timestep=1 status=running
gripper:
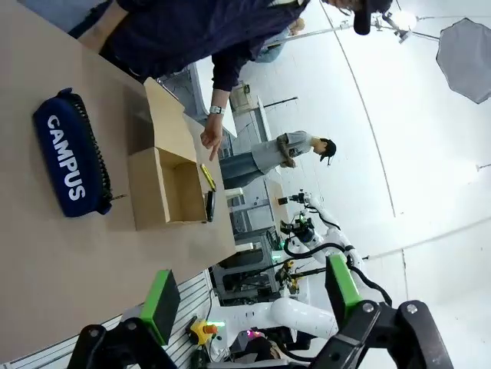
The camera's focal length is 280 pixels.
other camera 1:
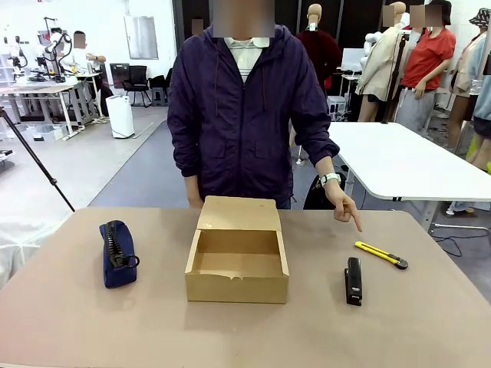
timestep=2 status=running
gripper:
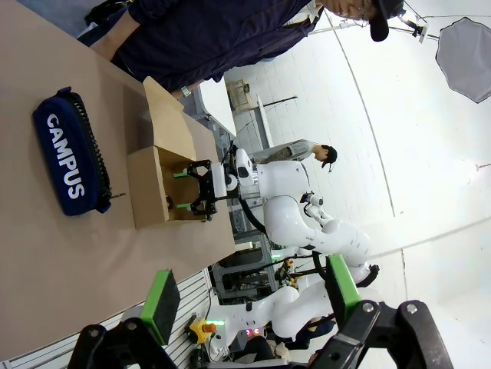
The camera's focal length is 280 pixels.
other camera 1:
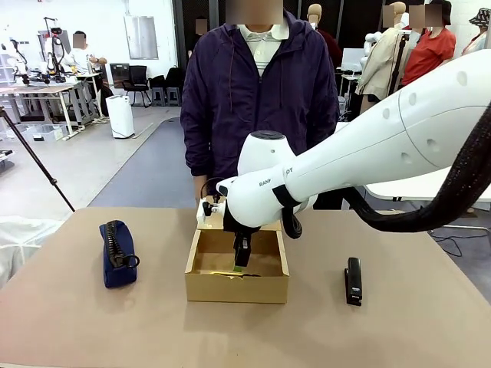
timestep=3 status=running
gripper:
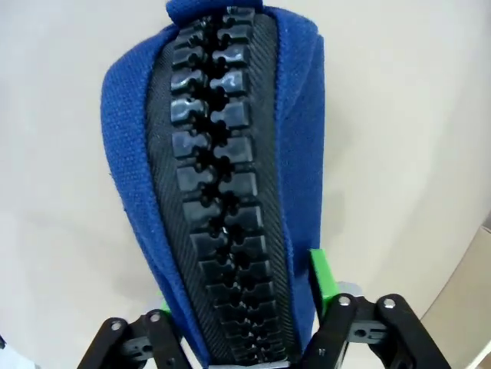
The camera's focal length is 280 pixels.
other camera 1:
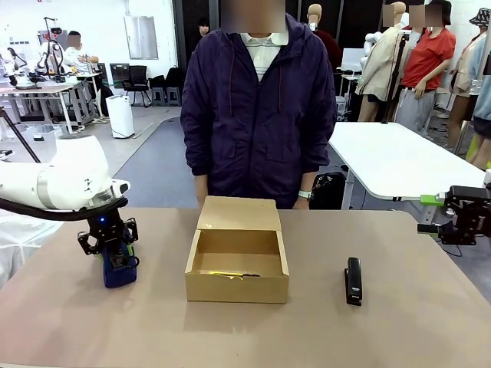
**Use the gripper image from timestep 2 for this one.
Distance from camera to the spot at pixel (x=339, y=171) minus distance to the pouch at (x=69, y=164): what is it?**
About 3.70 m.

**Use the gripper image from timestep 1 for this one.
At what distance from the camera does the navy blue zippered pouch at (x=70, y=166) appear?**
About 0.39 m.

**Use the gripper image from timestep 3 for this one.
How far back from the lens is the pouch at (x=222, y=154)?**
About 0.06 m.

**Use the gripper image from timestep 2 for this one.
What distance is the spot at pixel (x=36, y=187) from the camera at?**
About 0.36 m.

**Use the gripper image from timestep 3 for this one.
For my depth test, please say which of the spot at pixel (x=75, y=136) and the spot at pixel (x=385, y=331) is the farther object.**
The spot at pixel (x=75, y=136).

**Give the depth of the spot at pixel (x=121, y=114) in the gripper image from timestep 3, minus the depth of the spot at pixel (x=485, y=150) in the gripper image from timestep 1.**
-3.19 m.

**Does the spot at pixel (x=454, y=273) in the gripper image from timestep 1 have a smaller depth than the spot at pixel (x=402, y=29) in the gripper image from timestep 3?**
Nope.

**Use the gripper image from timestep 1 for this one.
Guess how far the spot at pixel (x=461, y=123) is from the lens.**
About 3.43 m.

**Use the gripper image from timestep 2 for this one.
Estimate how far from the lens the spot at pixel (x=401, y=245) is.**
About 3.72 m.

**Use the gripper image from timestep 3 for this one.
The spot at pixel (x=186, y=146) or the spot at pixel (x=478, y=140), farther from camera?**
The spot at pixel (x=478, y=140).

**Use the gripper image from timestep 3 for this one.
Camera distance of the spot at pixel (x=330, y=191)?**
About 0.17 m.

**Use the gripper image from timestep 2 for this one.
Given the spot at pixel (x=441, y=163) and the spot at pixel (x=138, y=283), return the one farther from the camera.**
The spot at pixel (x=441, y=163).

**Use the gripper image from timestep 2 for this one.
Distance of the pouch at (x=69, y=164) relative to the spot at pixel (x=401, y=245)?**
About 4.34 m.

